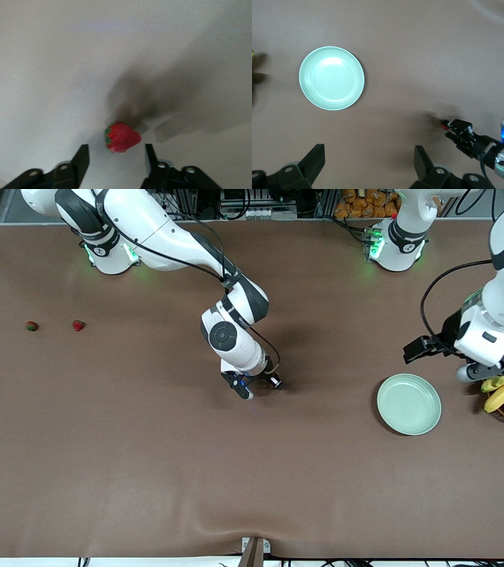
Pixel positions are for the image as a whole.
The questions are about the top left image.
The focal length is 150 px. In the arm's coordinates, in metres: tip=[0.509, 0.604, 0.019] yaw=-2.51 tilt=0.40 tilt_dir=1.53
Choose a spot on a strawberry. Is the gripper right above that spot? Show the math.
Strawberry: at (122, 137)
Spot straight below the gripper: (116, 150)
Offset right in the image ≈ 0.005 m
Offset up in the image ≈ 0.017 m
Image right, in the arm's axes = (cos(yaw), sin(yaw)) = (cos(-2.51), sin(-2.51)) = (-0.807, -0.590)
Image up, in the arm's axes = (-sin(yaw), cos(yaw)) = (0.590, -0.807)
Move = offset right × image right + offset up × image up = 0.005 × (-0.807, -0.590) + 0.017 × (0.590, -0.807) = (0.006, -0.017) m
Target = tip + move = (0.509, 0.604) + (0.006, -0.017) = (0.515, 0.587) m
Distance to move = √(0.006² + (-0.017)²) = 0.018 m
Lined up (within 0.02 m)? 0.018 < 0.02, so yes
